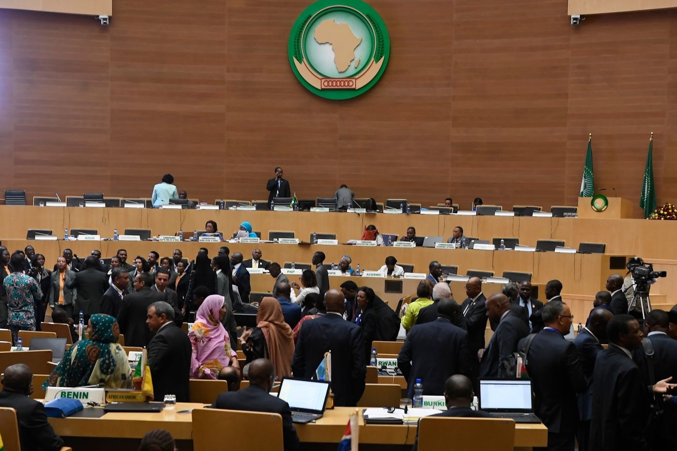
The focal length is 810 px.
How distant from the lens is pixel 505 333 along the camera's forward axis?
572 cm

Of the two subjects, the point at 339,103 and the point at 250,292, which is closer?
the point at 250,292

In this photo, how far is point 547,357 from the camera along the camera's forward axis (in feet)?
16.9

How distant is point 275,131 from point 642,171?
758 cm

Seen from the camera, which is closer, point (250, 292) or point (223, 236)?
point (250, 292)

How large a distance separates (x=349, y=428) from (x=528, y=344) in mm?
2544

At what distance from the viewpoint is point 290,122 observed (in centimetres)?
1750

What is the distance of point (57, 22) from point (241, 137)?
457cm

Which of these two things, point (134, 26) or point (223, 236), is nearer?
point (223, 236)

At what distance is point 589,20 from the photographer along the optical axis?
16078 mm

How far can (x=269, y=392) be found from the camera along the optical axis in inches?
184

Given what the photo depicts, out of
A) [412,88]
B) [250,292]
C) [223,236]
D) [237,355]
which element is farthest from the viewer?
[412,88]

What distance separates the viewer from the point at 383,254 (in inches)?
512

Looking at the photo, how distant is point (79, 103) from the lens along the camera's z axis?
17281 mm

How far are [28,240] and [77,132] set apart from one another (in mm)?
4829

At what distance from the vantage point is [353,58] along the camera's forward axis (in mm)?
17125

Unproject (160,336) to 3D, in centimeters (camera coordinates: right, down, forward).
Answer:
(-118, 74, 536)

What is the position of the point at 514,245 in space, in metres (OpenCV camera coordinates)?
(2.83, 0.33, 12.93)

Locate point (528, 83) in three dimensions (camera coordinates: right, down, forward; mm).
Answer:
(3888, -2912, 16516)

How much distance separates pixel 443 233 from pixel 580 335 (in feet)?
27.6

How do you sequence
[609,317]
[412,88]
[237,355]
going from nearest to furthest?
[609,317] → [237,355] → [412,88]

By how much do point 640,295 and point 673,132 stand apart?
8.68m

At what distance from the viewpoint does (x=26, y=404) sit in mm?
4312
